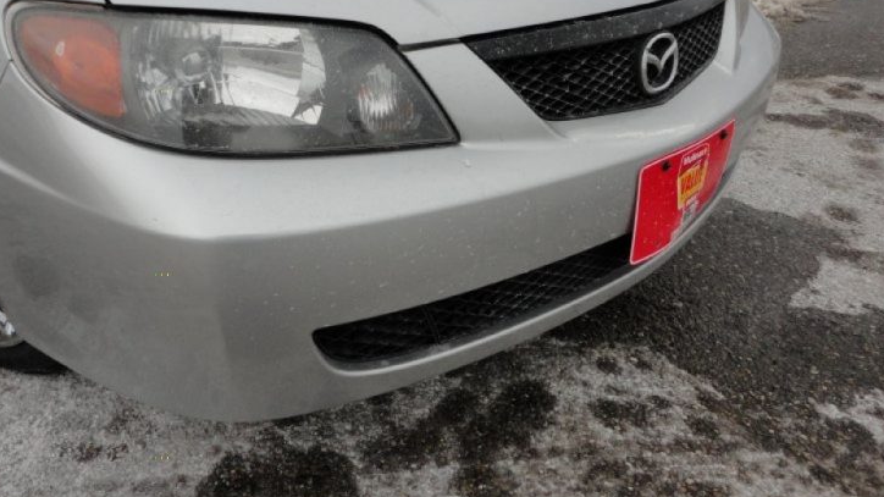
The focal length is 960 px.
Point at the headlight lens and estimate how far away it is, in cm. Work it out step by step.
Position in the image: (226, 82)
Edges: (17, 53), (446, 119)
Size in pixels = sqrt((446 - 17)^2 + (119 - 53)^2) = 434 px
Actual size ≈ 46.1 cm
Distance = focal length * actual size / size in pixels = 960 * 46.1 / 434 = 102.0 cm
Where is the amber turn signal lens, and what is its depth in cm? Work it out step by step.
Position in the image: (75, 59)
Edges: (23, 16), (123, 103)
Size in pixels = sqrt((123 - 23)^2 + (103 - 16)^2) = 133 px
Actual size ≈ 13.8 cm
Distance = focal length * actual size / size in pixels = 960 * 13.8 / 133 = 99.6 cm
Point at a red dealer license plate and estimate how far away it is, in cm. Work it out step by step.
Position in the image: (677, 192)
Edges: (630, 261), (730, 121)
Size in pixels = sqrt((730 - 630)^2 + (261 - 121)^2) = 172 px
Actual size ≈ 22.5 cm
Distance = focal length * actual size / size in pixels = 960 * 22.5 / 172 = 125.6 cm
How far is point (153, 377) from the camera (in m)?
1.076
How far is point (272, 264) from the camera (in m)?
0.981
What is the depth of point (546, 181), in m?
1.090
